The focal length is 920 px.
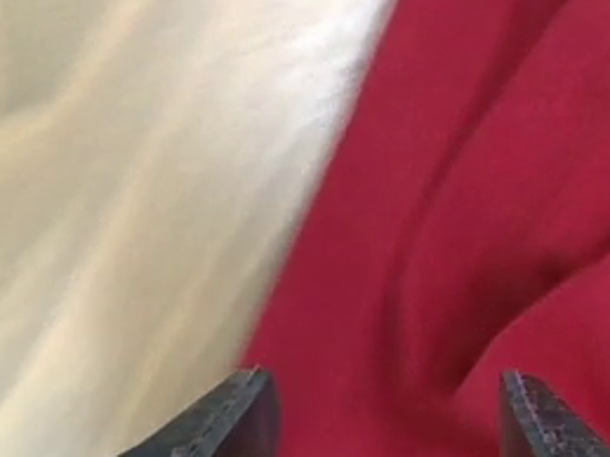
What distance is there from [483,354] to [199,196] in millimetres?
76

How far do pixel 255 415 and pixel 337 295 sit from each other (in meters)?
0.080

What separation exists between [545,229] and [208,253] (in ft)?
0.261

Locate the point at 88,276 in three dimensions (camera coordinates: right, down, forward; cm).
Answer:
(-4.9, 1.1, 21.7)

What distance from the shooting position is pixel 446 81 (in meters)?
0.218

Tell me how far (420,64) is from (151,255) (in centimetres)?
7.7

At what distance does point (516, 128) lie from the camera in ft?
0.710

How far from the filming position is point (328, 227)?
0.714ft

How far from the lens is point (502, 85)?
8.57 inches

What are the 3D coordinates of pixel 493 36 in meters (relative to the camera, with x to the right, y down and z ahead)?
(0.045, -0.046, 0.219)

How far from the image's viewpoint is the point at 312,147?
0.731ft

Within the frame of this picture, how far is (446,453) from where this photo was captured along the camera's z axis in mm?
212

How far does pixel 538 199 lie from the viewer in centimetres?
21.5

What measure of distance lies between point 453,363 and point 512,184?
44mm

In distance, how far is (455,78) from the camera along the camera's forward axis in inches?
8.60

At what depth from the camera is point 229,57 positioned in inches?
8.78

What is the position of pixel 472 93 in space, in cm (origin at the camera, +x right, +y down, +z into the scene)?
(4.0, -3.2, 21.8)

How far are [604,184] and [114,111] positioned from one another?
116 millimetres
